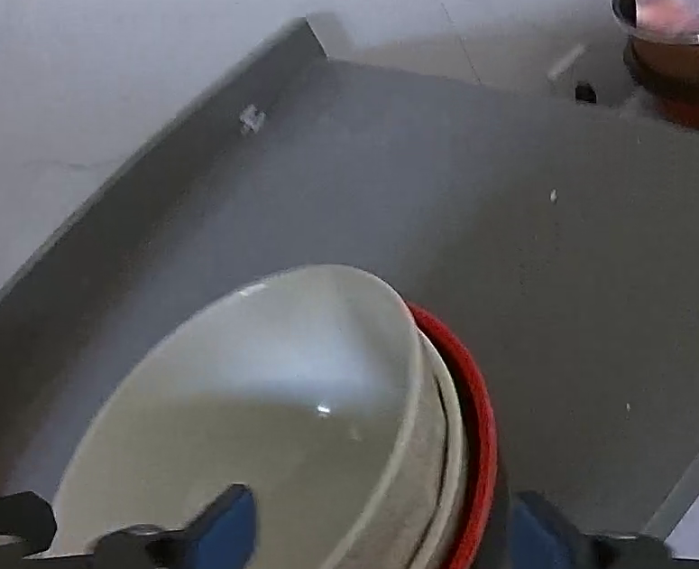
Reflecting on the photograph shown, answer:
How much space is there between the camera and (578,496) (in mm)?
244

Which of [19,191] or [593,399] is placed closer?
[593,399]

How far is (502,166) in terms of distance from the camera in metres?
0.399

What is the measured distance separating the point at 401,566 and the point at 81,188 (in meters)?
0.505

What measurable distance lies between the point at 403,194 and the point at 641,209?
0.157 meters

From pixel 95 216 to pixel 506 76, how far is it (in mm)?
524

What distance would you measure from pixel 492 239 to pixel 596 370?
108mm

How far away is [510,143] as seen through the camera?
41.1 cm

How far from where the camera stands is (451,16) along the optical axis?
72.7 cm

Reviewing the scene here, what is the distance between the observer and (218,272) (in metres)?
0.472

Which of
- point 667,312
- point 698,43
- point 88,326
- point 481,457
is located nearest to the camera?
point 481,457

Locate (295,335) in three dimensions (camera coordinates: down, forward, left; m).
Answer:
(0.019, 0.248, 0.020)

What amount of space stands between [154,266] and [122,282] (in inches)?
1.40

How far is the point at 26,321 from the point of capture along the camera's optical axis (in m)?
0.555

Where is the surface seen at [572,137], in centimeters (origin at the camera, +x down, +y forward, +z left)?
(-9.1, 38.5, -13.4)

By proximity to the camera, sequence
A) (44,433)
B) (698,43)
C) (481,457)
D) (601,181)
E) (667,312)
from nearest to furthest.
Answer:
(481,457)
(667,312)
(601,181)
(44,433)
(698,43)

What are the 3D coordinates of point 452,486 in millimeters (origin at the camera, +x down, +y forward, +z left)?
(53, 169, -27)

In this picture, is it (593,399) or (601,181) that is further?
(601,181)

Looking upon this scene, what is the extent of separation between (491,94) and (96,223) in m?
0.352

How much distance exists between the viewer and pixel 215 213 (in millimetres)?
534

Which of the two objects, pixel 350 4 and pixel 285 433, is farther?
pixel 350 4

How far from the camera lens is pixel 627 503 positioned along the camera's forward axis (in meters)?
0.231

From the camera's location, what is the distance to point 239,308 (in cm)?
25.6
